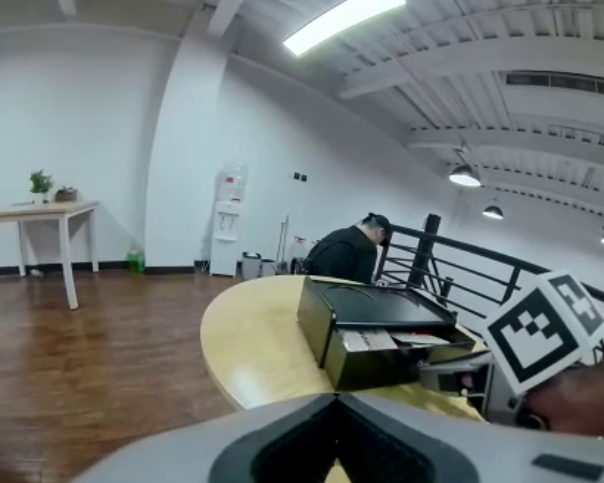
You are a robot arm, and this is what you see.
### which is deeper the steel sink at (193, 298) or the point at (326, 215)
Can't see any steel sink

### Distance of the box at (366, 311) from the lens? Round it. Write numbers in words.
One foot

